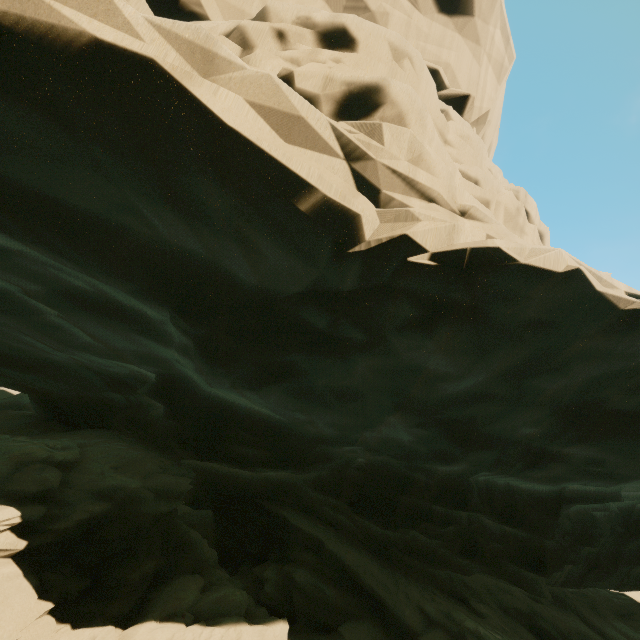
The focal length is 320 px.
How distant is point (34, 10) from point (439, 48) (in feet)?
66.2

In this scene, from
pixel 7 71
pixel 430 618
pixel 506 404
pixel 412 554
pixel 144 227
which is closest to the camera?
pixel 7 71

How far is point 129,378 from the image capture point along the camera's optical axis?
31.7 ft

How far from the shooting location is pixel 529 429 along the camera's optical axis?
285 inches

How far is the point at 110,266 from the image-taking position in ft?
16.0

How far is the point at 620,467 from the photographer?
283 inches

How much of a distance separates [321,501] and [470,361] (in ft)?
33.4

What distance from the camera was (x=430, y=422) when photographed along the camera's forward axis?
22.7 ft

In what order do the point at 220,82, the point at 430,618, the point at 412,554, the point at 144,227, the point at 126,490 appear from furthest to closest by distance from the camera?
the point at 412,554 > the point at 430,618 > the point at 126,490 > the point at 144,227 > the point at 220,82

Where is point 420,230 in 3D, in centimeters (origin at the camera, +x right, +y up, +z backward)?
(139, 124, -443)

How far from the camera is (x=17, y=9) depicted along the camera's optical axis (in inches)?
107

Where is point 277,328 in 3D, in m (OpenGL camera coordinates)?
(-0.72, -0.14, -5.41)

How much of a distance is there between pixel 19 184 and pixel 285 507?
43.8ft

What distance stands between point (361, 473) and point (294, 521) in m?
3.55

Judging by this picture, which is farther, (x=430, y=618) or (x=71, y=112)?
(x=430, y=618)

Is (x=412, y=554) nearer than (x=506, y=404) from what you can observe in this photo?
No

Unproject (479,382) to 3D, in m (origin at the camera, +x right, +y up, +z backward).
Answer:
(2.97, -1.16, -5.95)

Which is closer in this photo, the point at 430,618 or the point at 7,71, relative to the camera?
the point at 7,71

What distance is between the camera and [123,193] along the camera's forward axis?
13.1 feet

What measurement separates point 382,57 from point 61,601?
1200cm

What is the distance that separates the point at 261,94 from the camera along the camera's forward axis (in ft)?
12.7

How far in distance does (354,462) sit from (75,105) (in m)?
11.0

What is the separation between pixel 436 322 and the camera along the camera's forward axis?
4691 mm
